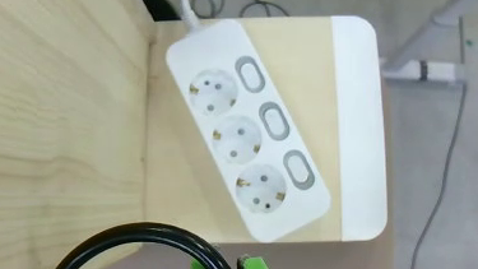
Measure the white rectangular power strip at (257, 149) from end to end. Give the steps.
Real size ≈ 17.3 cm
Edges: (197, 29), (297, 229)
Apparent size = √((297 − 197)² + (229 − 29)²) = 224 px
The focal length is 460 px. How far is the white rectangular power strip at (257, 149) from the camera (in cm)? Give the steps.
Depth = focal length × real size ÷ apparent size = 460 × 17.3 ÷ 224 = 35.5 cm
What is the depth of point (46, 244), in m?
0.195
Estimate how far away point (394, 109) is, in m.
1.306
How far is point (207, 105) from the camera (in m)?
0.351
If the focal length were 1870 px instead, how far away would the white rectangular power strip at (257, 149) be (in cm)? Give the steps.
Depth = focal length × real size ÷ apparent size = 1870 × 17.3 ÷ 224 = 144.4 cm
